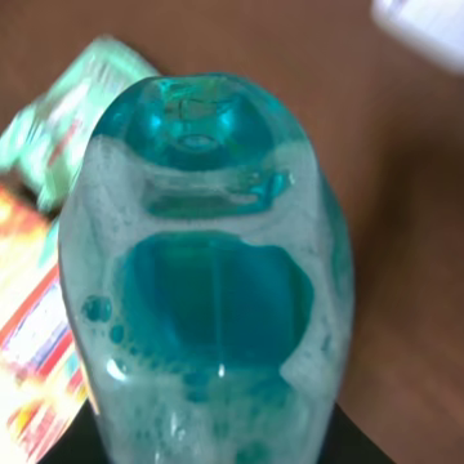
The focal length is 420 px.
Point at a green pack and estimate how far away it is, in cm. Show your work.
Pixel: (43, 142)
Edges: (23, 179), (123, 45)
Span in the image = sqrt((123 - 23)**2 + (179 - 45)**2) = 167 px
Real span ~ 12.7 cm
Depth = focal length * real span / span in the image = 420 * 12.7 / 167 = 31.9 cm
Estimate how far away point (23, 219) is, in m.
0.294
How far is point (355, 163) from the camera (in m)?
0.284
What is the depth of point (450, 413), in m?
0.252
